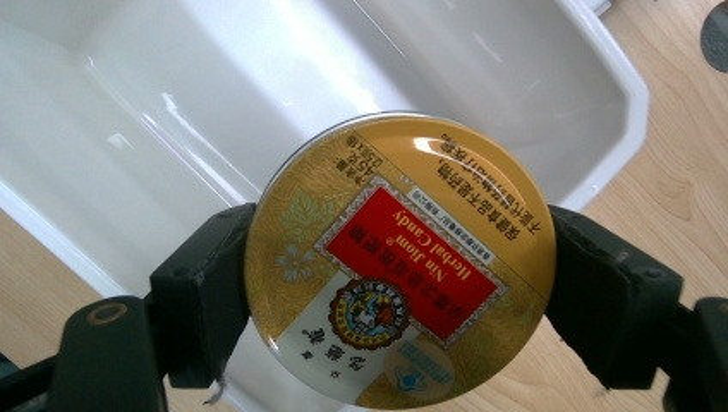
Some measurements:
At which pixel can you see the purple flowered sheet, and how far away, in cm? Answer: Not in frame.
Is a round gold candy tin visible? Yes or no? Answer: Yes.
